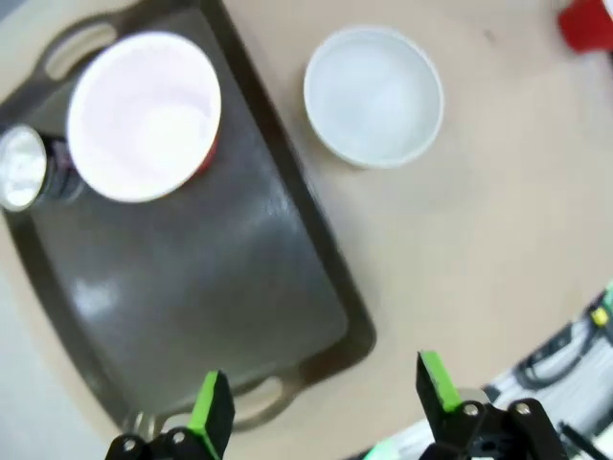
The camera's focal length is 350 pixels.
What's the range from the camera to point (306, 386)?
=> Approx. 33.3 centimeters.
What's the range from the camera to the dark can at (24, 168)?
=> Approx. 17.1 centimeters.
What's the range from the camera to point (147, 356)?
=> Approx. 30.1 centimeters.
